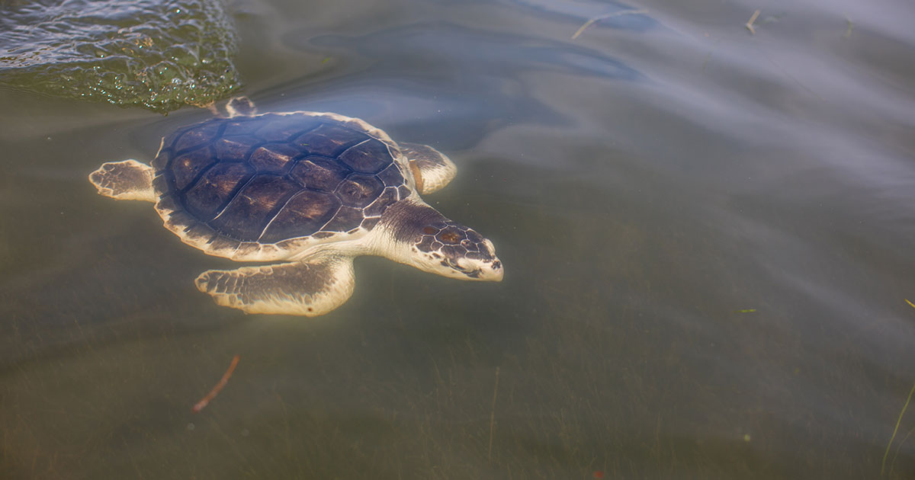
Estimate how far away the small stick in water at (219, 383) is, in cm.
227.3
